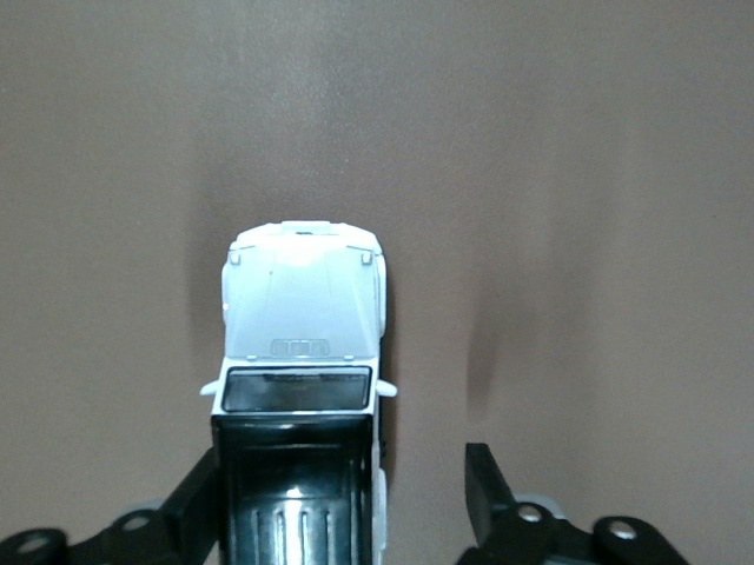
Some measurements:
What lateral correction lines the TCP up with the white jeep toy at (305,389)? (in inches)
left 0.4 in

